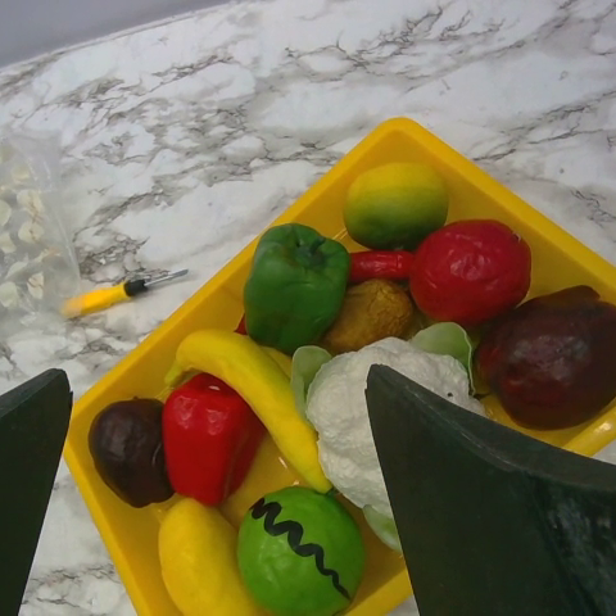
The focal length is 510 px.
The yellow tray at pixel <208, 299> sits 9.6 inches from the gripper's fingertips.
